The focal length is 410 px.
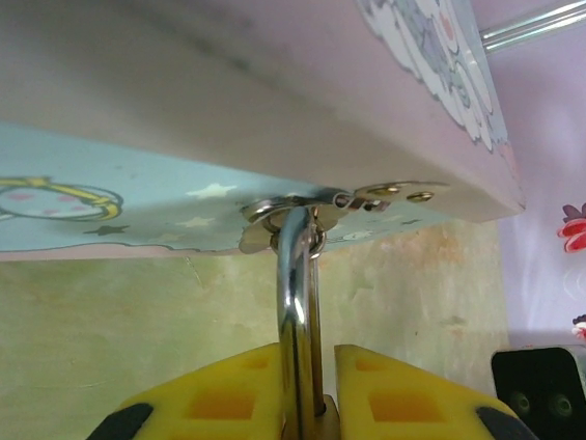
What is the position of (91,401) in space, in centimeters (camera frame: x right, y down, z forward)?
(-4.8, 4.3, 9.8)

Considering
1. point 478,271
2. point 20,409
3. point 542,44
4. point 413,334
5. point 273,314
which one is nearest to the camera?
point 20,409

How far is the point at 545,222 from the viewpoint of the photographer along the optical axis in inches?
23.84

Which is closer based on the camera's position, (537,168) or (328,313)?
(328,313)

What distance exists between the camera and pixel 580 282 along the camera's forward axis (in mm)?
562

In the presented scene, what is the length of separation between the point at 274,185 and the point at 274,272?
95mm

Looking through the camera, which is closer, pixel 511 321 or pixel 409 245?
pixel 409 245

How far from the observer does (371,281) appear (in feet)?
0.744

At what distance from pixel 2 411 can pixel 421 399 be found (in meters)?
0.082

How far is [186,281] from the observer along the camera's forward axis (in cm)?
12.5

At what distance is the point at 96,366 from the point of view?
0.328 feet

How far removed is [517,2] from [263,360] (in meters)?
0.772

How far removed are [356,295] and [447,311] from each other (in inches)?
6.19

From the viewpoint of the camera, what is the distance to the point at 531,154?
0.640 metres

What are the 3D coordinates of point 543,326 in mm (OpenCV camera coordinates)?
(363, 154, 575)

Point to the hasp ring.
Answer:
(291,217)

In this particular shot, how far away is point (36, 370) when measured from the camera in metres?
0.090

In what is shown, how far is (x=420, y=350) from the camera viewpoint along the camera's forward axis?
0.272 meters
